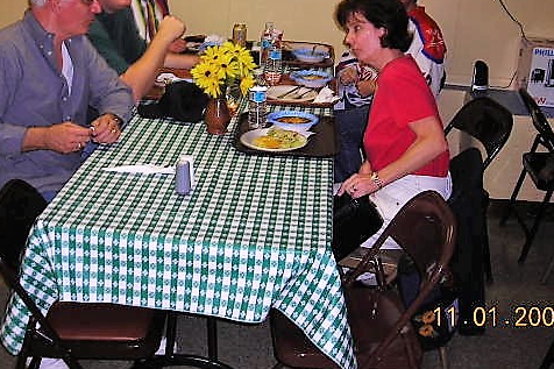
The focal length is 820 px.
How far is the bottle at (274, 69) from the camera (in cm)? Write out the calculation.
Edge pixels: (273, 48), (272, 85)
Actual size ≈ 16.3 cm
Size in the image = √((273 − 272)² + (85 − 48)²) = 37 px
Depth = focal length × actual size / size in the image = 820 × 16.3 / 37 = 361.2 cm
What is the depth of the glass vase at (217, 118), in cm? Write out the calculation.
Edge pixels: (217, 97), (217, 135)
Actual size ≈ 13.5 cm
Size in the image = 135 − 97 = 38 px
Depth = focal length × actual size / size in the image = 820 × 13.5 / 38 = 291.3 cm
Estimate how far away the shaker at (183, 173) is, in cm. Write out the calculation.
Edge pixels: (185, 156), (182, 195)
Actual size ≈ 11.0 cm
Size in the image = √((185 − 182)² + (195 − 156)²) = 39 px
Depth = focal length × actual size / size in the image = 820 × 11.0 / 39 = 231.3 cm
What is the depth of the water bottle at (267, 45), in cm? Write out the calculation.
Edge pixels: (268, 22), (263, 67)
Actual size ≈ 22.1 cm
Size in the image = √((268 − 263)² + (67 − 22)²) = 45 px
Depth = focal length × actual size / size in the image = 820 × 22.1 / 45 = 402.7 cm
